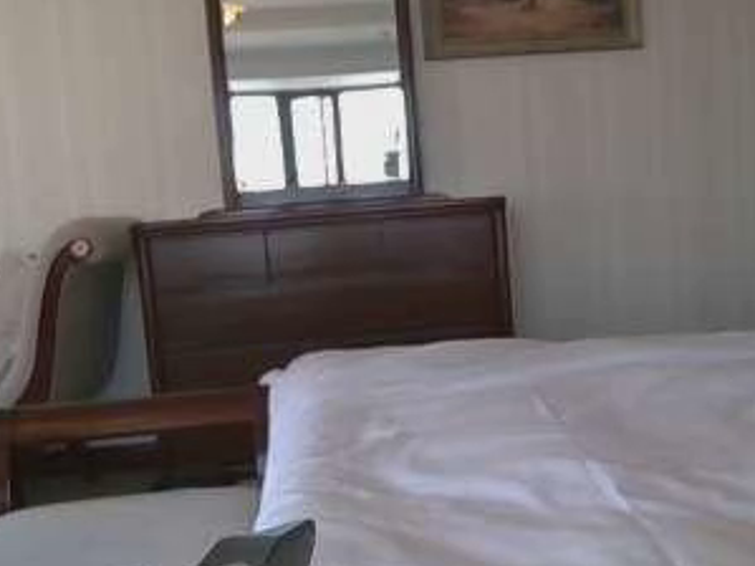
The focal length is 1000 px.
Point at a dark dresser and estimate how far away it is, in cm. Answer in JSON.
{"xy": [251, 286], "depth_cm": 308.6}
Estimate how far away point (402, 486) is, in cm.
95.7
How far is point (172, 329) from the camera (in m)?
3.066
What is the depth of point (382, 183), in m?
3.541
